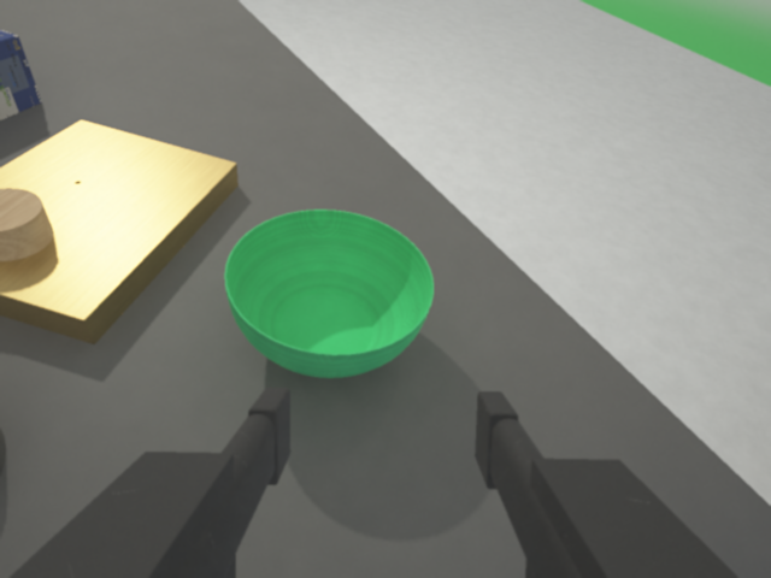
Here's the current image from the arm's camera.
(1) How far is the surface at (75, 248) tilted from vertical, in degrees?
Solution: 90
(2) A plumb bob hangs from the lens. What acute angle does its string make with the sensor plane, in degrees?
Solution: 44
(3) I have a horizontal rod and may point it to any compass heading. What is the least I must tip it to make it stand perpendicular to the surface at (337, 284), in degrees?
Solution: 55
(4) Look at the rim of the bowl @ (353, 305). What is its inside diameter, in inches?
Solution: 5.2
